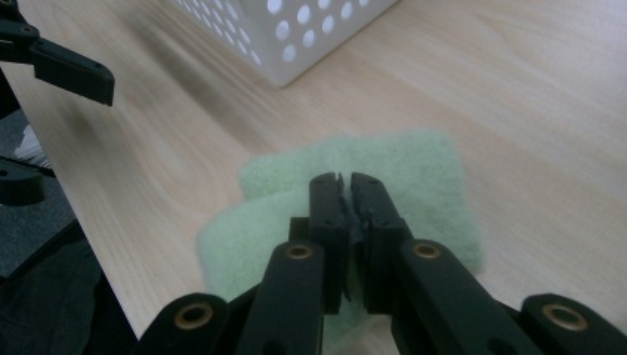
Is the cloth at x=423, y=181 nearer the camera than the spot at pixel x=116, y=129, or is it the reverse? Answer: the cloth at x=423, y=181
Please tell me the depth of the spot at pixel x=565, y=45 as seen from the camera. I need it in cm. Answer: approximately 17.7 cm
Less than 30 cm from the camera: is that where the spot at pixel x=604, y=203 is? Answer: yes
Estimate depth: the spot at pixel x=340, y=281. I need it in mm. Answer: approximately 76 mm
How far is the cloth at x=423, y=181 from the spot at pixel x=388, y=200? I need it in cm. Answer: approximately 6.7 cm
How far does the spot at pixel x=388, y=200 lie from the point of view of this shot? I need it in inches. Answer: approximately 3.5 in
